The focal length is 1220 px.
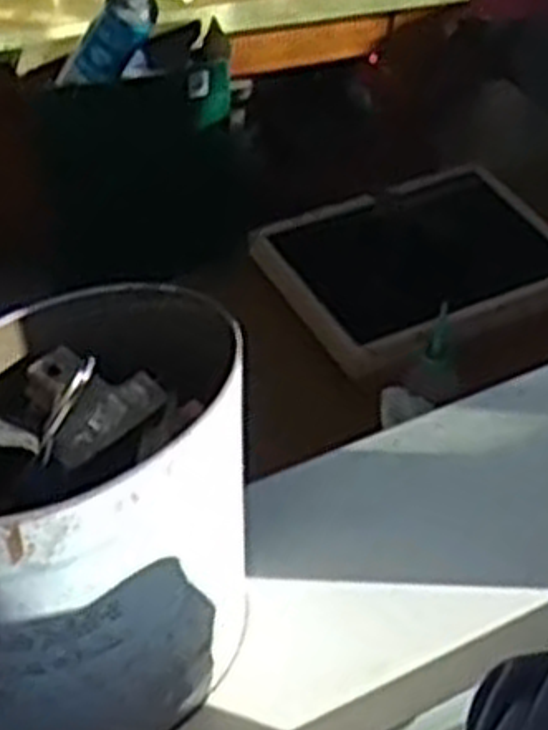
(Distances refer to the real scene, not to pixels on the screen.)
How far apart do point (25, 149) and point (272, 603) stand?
1.330 metres

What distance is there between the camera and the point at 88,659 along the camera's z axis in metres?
0.377

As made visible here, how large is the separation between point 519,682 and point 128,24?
125.6cm

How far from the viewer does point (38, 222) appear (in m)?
1.790

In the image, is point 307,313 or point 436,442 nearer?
point 436,442

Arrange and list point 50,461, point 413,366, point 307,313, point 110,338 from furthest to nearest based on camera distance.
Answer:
1. point 307,313
2. point 413,366
3. point 110,338
4. point 50,461

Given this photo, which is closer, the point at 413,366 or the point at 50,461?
the point at 50,461

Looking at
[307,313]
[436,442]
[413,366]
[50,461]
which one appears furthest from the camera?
[307,313]

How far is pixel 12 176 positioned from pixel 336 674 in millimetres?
1390

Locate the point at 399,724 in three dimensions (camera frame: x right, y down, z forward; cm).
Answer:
(4.5, 12.9, 43.4)

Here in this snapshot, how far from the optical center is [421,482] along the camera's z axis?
0.523 metres

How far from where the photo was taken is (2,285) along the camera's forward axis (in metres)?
1.865

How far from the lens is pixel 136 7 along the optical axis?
1447 mm

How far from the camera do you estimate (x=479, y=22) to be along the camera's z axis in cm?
199.7

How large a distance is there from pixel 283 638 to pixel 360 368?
45.8cm

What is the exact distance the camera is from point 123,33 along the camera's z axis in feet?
4.828

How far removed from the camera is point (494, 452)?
20.88 inches

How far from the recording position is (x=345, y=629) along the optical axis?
466mm

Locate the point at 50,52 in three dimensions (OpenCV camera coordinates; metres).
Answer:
(-0.286, -0.401, 1.614)

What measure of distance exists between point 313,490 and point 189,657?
0.122 m

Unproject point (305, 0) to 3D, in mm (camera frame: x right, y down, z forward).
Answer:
(47, -523, 1787)

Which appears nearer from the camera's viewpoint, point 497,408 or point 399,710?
point 399,710

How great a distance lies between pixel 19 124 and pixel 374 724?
1371mm
